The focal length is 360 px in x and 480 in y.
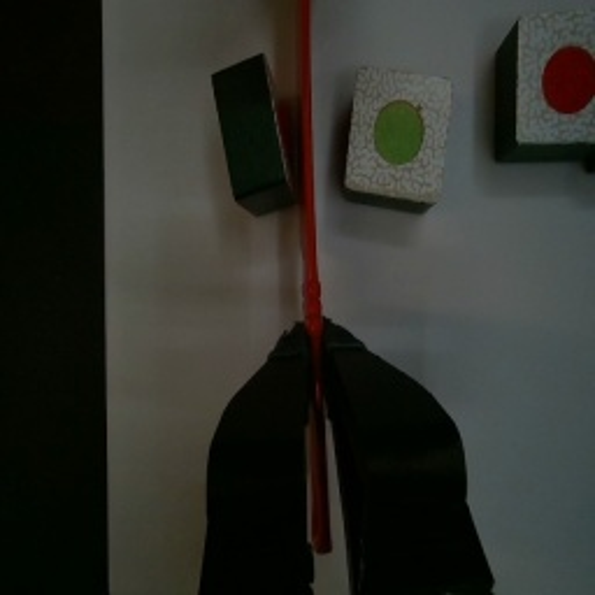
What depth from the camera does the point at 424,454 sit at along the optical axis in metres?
0.07

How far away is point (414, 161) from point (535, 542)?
131 mm

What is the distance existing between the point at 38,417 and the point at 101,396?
0.03 m

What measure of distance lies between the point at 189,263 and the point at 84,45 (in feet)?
0.29

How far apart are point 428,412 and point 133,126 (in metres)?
0.15

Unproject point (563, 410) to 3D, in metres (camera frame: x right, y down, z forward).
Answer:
(0.111, 0.035, 0.151)

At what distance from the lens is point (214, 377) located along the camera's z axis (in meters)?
0.17

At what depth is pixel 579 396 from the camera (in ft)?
0.49

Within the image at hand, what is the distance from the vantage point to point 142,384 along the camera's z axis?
16.8cm

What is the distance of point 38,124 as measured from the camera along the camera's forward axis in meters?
0.17

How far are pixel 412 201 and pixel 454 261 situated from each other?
0.03m

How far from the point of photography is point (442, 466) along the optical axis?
71 millimetres

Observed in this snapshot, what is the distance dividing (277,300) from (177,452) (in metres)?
0.07

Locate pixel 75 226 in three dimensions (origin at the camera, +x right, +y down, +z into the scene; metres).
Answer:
(-0.104, -0.025, 0.167)

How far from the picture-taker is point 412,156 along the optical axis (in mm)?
134

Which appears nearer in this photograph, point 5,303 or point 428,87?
point 428,87

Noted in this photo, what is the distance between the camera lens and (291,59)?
15.6 centimetres

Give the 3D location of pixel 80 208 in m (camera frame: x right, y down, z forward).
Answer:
(-0.102, -0.031, 0.167)

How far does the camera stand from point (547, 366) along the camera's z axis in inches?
5.96
